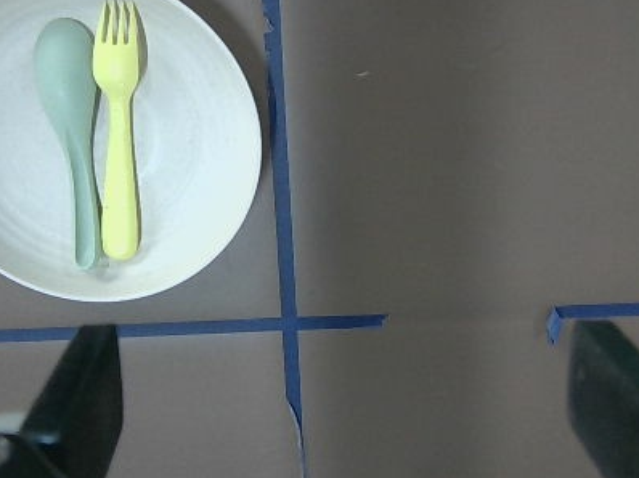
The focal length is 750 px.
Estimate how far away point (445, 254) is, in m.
0.470
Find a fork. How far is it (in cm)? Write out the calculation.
Pixel: (118, 39)
Edge pixels: (116, 0), (116, 259)
Size in pixels = 259 − 0 = 259 px
Actual size ≈ 15.4 cm
Distance = focal length × actual size ÷ size in pixels = 750 × 15.4 ÷ 259 = 44.6 cm
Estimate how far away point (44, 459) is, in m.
0.102
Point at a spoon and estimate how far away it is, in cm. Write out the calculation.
Pixel: (68, 89)
Edge pixels: (60, 20), (80, 266)
Size in pixels = √((80 − 60)² + (266 − 20)²) = 247 px
Actual size ≈ 14.7 cm
Distance = focal length × actual size ÷ size in pixels = 750 × 14.7 ÷ 247 = 44.6 cm
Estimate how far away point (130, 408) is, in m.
0.513
